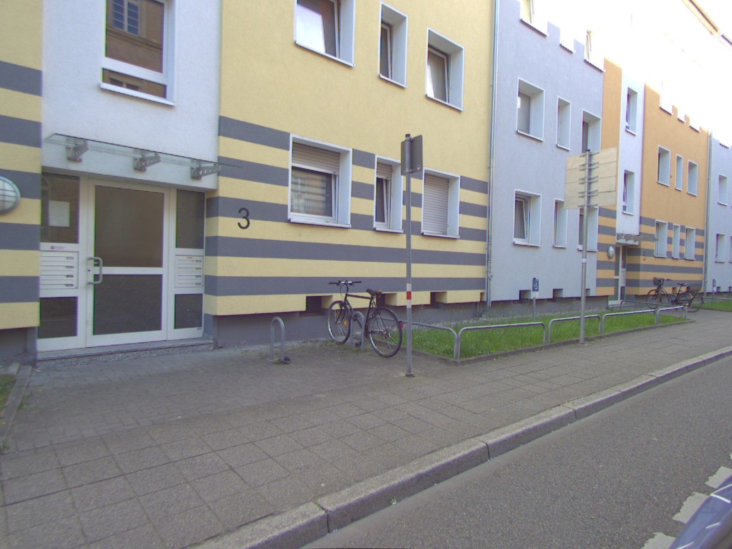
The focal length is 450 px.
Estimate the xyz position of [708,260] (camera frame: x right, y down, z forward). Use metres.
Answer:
(15.80, -0.62, 21.17)

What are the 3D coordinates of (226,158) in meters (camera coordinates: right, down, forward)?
(-2.01, -1.60, 6.48)

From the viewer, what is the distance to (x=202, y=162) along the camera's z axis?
626 centimetres

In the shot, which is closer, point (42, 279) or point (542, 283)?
point (42, 279)

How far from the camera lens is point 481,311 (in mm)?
11105

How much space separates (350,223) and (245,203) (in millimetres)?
2034

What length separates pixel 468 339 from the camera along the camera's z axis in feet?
23.9

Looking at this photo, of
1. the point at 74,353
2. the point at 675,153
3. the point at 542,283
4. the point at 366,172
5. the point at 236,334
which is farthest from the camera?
the point at 675,153

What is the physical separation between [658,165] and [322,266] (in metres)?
15.6

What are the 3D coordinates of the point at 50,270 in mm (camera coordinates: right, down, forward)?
(-3874, -48, 5525)

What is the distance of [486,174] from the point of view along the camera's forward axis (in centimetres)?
1083

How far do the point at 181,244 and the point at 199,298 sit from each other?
819 mm

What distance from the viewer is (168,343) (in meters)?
6.17

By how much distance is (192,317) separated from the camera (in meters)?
6.78

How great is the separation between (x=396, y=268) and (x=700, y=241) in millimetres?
18471

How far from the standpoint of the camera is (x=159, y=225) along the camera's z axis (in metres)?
6.37

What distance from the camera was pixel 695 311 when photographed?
15.2 m

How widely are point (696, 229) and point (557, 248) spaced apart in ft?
39.3

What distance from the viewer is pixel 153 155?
5.85 m

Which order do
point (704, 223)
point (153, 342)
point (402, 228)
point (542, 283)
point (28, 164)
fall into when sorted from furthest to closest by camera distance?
point (704, 223) > point (542, 283) > point (402, 228) > point (153, 342) > point (28, 164)

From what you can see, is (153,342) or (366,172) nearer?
(153,342)

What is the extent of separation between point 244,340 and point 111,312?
1859mm

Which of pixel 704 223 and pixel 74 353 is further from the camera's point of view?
pixel 704 223
